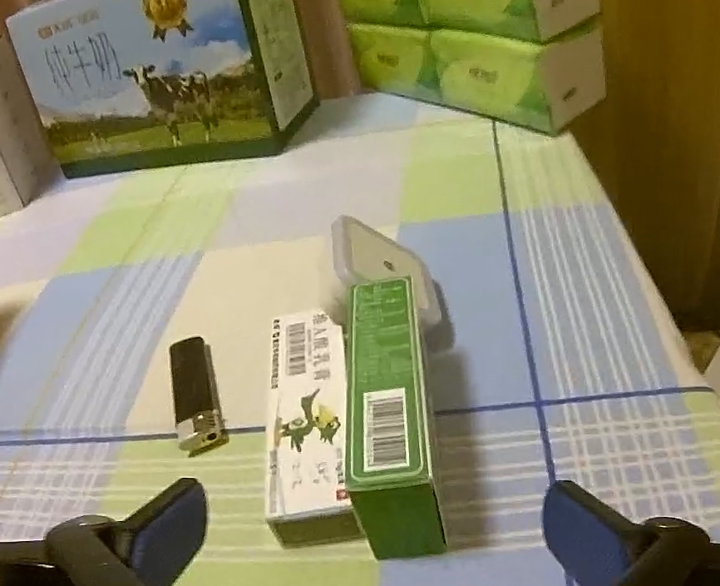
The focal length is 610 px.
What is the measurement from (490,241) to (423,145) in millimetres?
168

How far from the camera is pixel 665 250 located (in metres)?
0.768

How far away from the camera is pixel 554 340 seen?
0.324m

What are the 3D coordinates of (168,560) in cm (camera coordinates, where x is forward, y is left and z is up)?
(10.3, 3.6, -4.8)

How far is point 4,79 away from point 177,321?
42.5 centimetres

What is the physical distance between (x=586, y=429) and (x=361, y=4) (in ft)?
1.637

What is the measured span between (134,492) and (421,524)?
6.19 inches

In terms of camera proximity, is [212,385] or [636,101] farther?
[636,101]

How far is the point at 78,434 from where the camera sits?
334mm

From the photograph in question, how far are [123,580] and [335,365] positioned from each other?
22.9 cm

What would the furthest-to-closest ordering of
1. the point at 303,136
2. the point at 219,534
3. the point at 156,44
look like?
1. the point at 303,136
2. the point at 156,44
3. the point at 219,534

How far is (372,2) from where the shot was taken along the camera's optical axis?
1.916 feet

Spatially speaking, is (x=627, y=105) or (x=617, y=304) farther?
(x=627, y=105)

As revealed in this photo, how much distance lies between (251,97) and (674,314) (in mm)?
646

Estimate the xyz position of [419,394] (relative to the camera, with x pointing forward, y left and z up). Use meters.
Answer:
(0.236, -0.023, -0.039)

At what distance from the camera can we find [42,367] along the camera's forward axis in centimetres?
39.0

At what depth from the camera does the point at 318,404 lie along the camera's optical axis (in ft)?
0.927

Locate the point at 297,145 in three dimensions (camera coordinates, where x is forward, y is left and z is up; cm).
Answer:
(58.8, 6.0, 14.3)

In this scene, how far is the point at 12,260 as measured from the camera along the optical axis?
53.0cm

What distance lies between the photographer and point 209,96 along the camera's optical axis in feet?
1.801

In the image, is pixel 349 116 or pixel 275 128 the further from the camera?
pixel 349 116

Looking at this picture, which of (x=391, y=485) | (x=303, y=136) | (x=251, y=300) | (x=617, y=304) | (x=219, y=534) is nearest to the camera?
(x=391, y=485)

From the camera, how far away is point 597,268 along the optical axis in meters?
0.364
